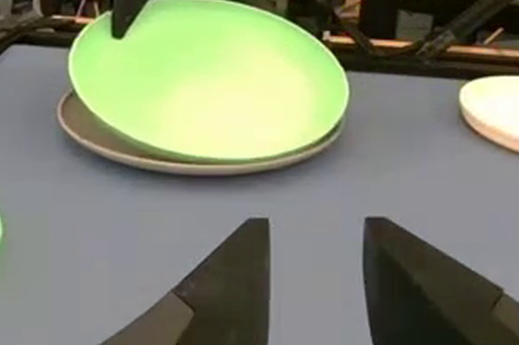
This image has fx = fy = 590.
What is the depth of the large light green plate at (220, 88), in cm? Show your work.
Real span ~ 25.4 cm
Edges: (71, 78), (345, 78)
Span in the image = 345 - 71 = 274 px
Depth = focal length * real span / span in the image = 590 * 25.4 / 274 = 54.7 cm
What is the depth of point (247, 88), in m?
0.571
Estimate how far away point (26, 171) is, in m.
0.469
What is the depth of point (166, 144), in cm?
47.6
